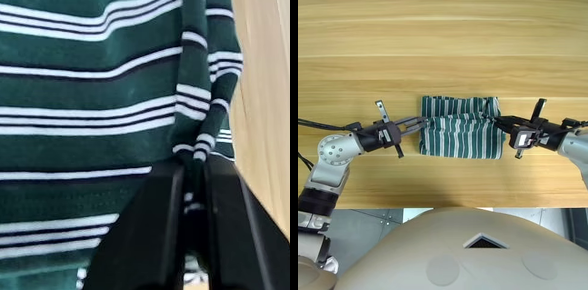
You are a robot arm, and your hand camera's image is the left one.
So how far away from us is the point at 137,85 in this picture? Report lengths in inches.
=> 4.5 in
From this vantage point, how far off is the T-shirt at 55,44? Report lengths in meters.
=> 0.133 m
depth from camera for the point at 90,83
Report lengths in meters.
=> 0.125 m
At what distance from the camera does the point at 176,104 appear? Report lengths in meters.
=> 0.092 m
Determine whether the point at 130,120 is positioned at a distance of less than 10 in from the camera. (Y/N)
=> Y
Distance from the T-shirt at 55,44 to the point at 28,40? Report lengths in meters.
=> 0.012 m
